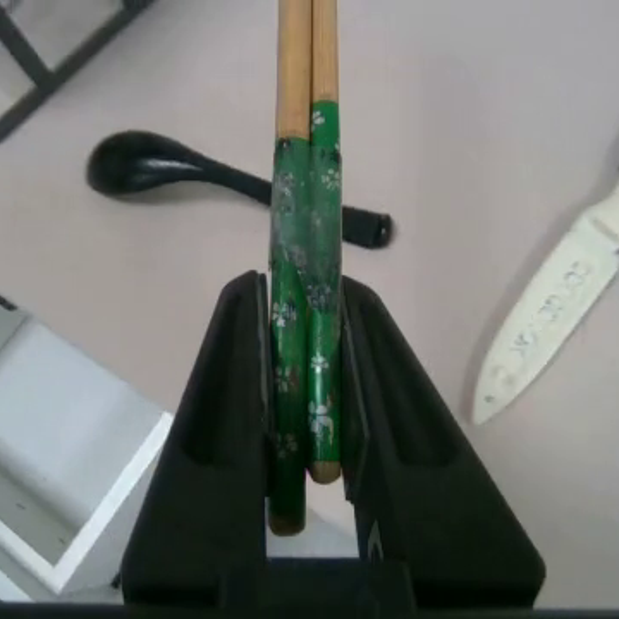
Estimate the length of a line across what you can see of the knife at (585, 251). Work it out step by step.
Actual span ~ 3.0 cm
Edge pixels: (564, 236), (614, 273)
Apparent span = sqrt((614 - 564)**2 + (273 - 236)**2) = 62 px
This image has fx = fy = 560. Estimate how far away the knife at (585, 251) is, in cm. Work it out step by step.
Depth = focal length * actual span / apparent span = 560 * 3.0 / 62 = 27.1 cm
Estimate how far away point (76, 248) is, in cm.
31.1
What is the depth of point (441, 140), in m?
0.330
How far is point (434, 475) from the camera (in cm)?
8.0
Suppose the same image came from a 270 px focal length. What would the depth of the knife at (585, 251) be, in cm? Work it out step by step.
Depth = focal length * actual span / apparent span = 270 * 3.0 / 62 = 13.1 cm
